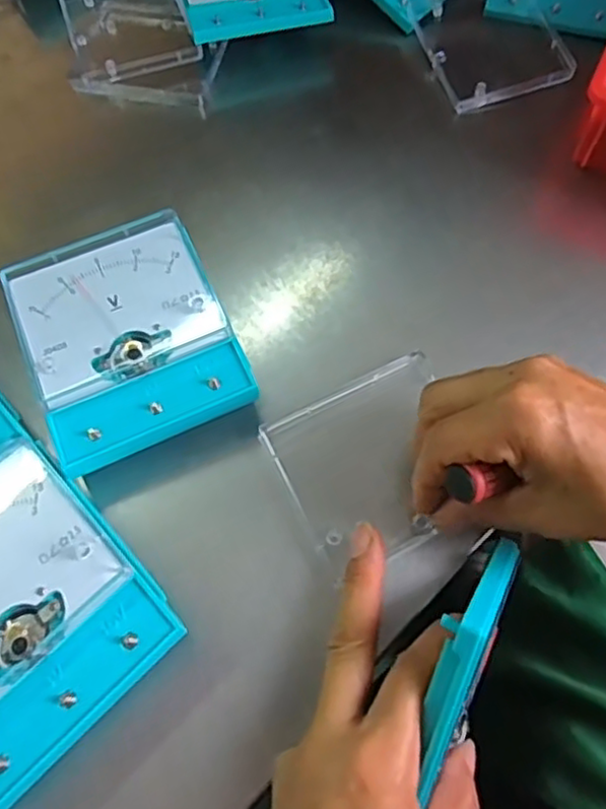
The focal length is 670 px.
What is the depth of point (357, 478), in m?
0.33
